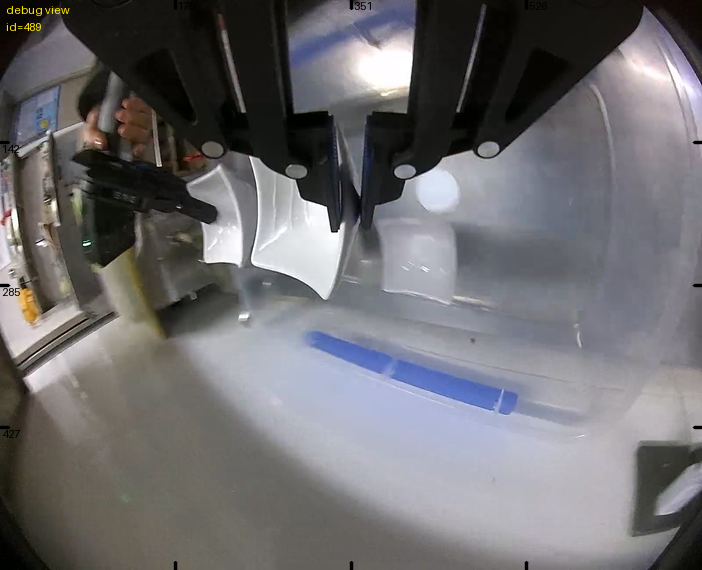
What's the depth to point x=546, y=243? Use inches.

Approx. 8.6 inches.

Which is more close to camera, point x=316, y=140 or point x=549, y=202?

Point x=316, y=140.

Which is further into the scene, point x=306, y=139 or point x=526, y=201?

Point x=526, y=201.

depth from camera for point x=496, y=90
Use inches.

Approx. 1.8 inches.

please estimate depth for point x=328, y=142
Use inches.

Approx. 2.8 inches.

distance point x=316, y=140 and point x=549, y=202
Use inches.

Approx. 9.4 inches.

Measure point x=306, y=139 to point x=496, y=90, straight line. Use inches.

Approx. 2.1 inches.

